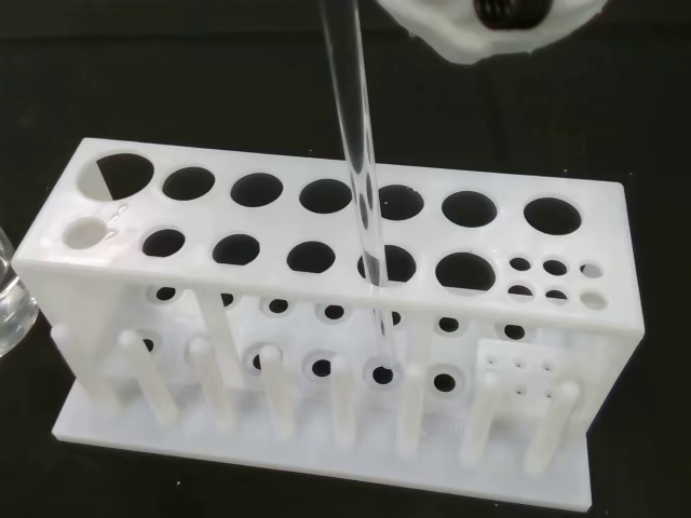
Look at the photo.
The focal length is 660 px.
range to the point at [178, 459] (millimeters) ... 290
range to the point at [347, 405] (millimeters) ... 260
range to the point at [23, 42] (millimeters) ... 492
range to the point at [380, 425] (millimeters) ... 293
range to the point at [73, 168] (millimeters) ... 279
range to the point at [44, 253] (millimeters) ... 249
